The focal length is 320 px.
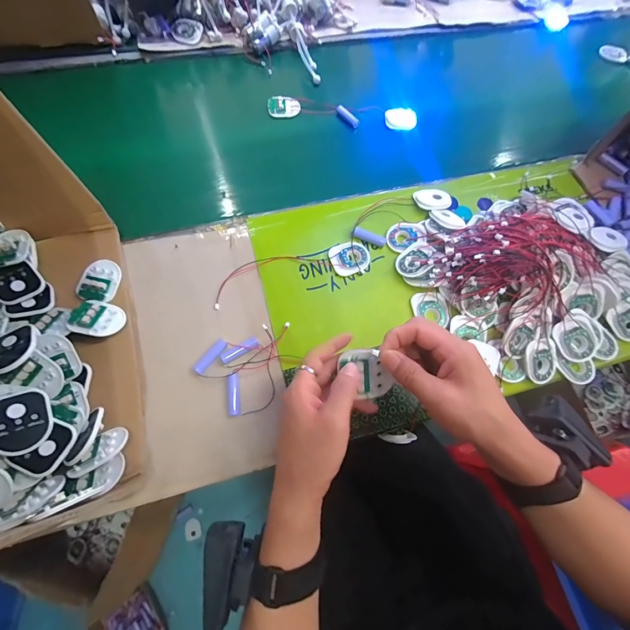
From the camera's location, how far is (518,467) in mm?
265

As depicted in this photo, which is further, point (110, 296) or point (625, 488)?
point (625, 488)

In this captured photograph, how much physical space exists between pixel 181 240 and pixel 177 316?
0.391ft

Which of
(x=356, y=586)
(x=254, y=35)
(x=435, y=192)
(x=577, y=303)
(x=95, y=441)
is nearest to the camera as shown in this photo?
(x=95, y=441)

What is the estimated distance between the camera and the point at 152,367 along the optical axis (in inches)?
15.54

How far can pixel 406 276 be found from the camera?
45.0 centimetres

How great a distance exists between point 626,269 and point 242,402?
566 millimetres

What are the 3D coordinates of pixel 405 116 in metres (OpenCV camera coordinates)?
(0.172, -0.377, 0.604)

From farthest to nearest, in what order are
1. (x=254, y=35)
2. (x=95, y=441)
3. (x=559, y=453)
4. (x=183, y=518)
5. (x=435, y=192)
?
(x=183, y=518) → (x=254, y=35) → (x=435, y=192) → (x=95, y=441) → (x=559, y=453)

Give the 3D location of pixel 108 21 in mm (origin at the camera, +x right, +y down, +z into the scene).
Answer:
(-392, -559, 604)

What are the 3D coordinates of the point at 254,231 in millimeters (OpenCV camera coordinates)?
(-90, -124, 473)

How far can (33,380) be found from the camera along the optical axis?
1.118 ft

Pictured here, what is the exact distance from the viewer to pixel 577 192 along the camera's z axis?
561 millimetres

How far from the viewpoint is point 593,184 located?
0.55 meters

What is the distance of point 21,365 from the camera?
33.4 centimetres

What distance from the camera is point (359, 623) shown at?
358 mm

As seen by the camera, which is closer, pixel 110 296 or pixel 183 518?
pixel 110 296

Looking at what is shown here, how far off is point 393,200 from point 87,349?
1.553 ft

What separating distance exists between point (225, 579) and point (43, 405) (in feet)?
0.80

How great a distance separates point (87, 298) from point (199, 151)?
74.1cm

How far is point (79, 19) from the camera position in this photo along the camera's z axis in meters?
0.57

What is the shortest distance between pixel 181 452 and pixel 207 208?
0.90 meters

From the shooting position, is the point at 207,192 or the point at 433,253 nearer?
the point at 433,253
